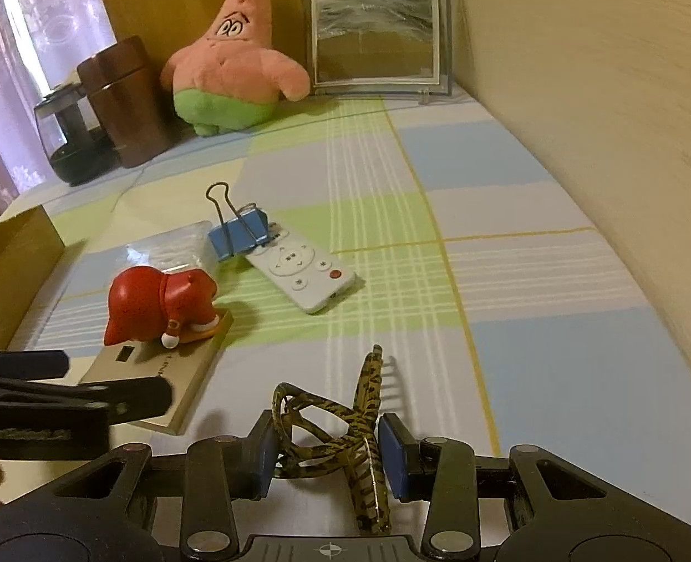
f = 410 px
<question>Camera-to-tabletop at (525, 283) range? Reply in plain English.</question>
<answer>Roughly 23.0 cm from the viewpoint.</answer>
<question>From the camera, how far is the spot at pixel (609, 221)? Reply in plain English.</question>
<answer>Estimated at 24.5 cm.</answer>
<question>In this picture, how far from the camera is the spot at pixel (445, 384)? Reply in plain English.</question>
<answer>Looks like 18.9 cm.</answer>
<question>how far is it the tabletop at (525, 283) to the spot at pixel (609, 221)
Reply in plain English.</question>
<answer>About 9.0 cm, straight-line.</answer>
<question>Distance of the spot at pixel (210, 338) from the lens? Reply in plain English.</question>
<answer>Somewhere near 23.1 cm.</answer>
